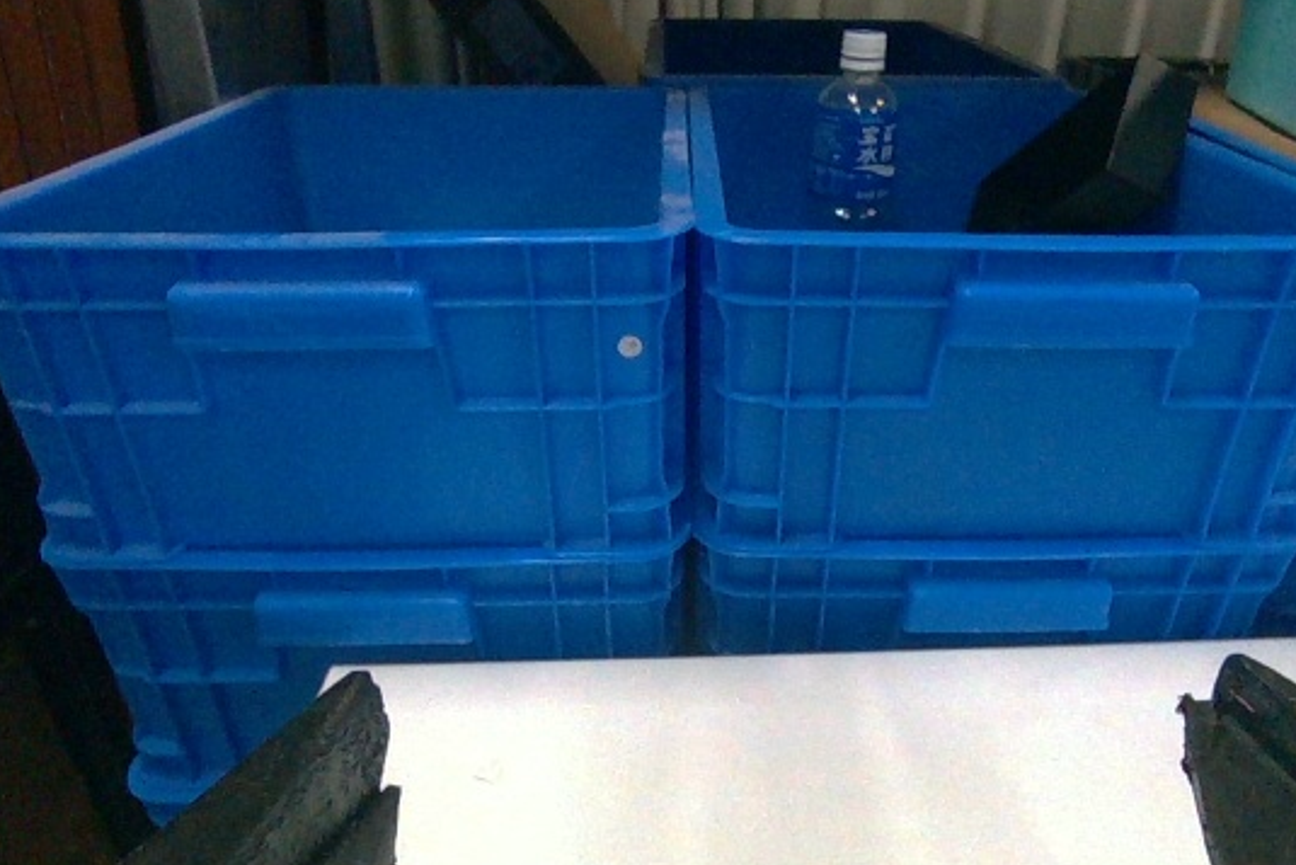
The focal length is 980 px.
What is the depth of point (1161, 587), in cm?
50.2
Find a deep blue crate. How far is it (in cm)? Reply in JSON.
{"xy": [316, 318], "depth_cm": 38.8}
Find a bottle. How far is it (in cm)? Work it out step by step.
Location: (849, 163)
Opposite edges: (818, 122), (896, 128)
Size in pixels = sqrt((896 - 818)^2 + (128 - 122)^2) = 78 px
Physical size ≈ 5.5 cm
Depth = focal length * physical size / size in pixels = 980 * 5.5 / 78 = 69.1 cm
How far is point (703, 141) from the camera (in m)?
0.570
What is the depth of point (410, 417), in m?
0.427
